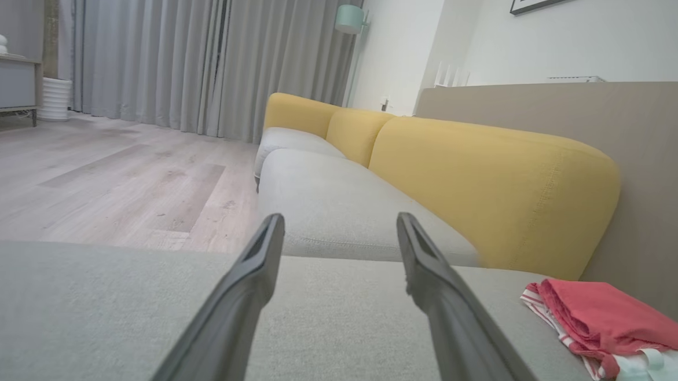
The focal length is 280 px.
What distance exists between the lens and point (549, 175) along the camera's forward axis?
0.69 m

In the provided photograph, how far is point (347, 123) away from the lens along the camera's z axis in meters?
2.24

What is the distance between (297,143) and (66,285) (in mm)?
1634

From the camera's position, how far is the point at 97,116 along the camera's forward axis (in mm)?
3029

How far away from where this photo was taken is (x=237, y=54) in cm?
325.2

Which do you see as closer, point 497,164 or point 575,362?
point 575,362

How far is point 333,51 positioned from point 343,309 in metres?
3.70

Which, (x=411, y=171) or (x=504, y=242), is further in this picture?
(x=411, y=171)

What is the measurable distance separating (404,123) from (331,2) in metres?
2.70

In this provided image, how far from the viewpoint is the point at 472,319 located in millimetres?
63

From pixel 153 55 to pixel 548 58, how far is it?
356.8 centimetres

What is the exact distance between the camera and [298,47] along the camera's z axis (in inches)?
133.85

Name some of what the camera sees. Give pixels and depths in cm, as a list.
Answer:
- garment (611, 321): 33.6 cm

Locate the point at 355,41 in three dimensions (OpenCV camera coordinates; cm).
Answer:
(19.9, -185.2, 354.5)

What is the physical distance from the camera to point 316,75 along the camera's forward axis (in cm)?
354.5

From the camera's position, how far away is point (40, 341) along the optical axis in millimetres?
202

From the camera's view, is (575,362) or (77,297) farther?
(575,362)

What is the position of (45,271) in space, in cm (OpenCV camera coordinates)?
(-31.3, 8.6, 28.3)
